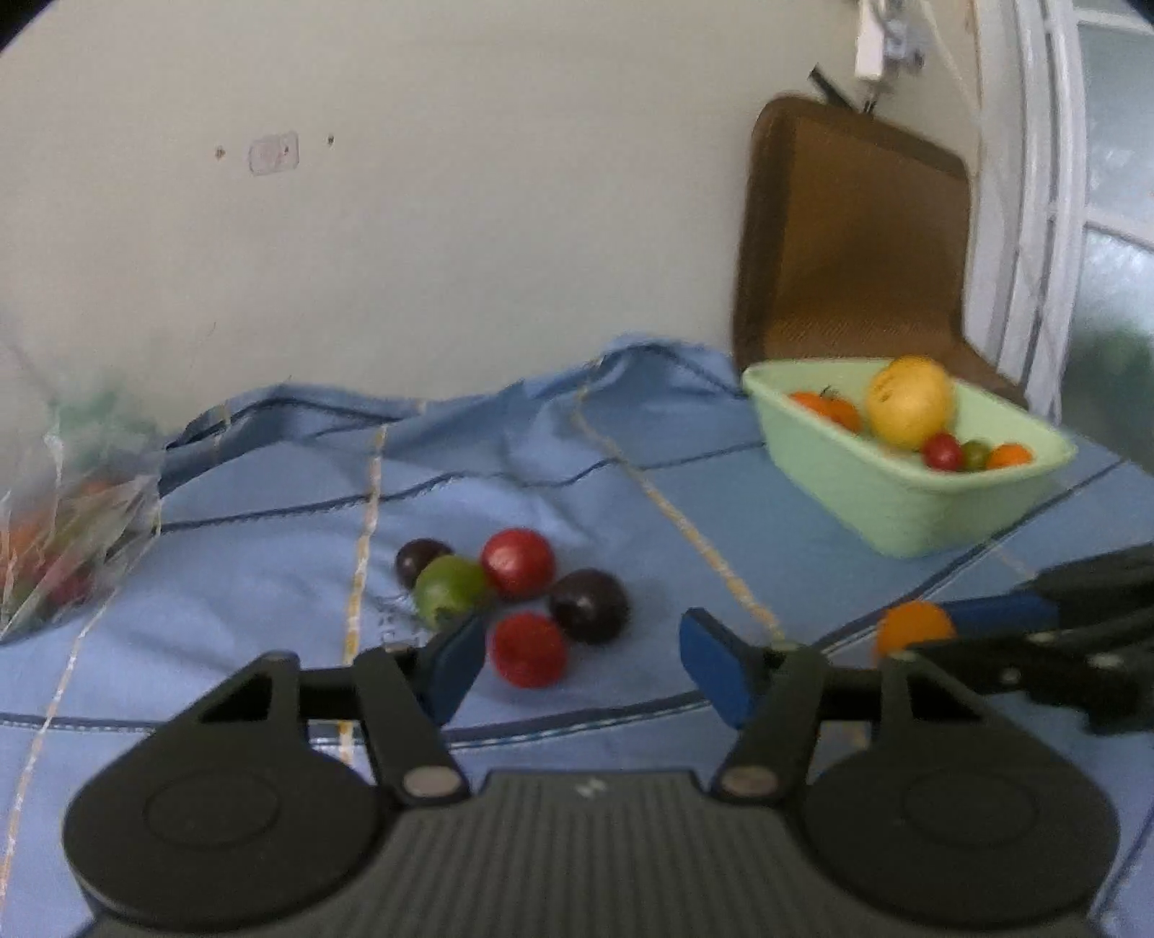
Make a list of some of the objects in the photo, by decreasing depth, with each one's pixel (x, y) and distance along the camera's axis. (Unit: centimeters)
- brown chair: [856, 231]; 39.9 cm
- yellow round fruit: [910, 401]; 29.1 cm
- red cherry tomato: [942, 452]; 27.1 cm
- green tomato: [976, 452]; 26.9 cm
- light green plastic basket: [903, 507]; 20.4 cm
- dark purple tomato: [411, 560]; 20.1 cm
- red cherry tomato: [520, 563]; 19.7 cm
- green tomato: [451, 587]; 18.2 cm
- dark purple tomato: [591, 606]; 17.7 cm
- red cherry tomato: [527, 649]; 15.6 cm

